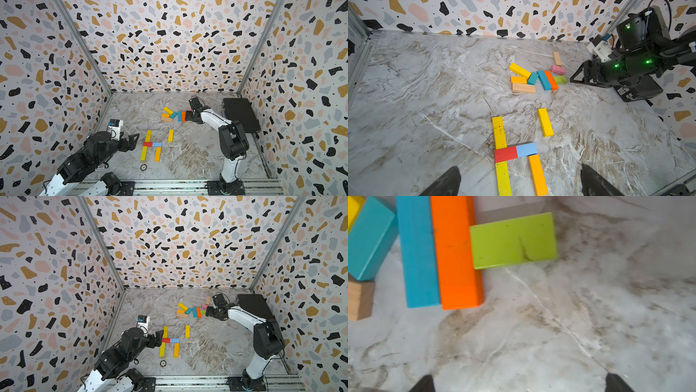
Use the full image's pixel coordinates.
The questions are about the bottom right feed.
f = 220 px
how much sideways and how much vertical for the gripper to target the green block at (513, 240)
Left: 0.7 cm; up: 3.2 cm

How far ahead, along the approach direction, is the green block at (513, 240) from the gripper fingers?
8.0 cm

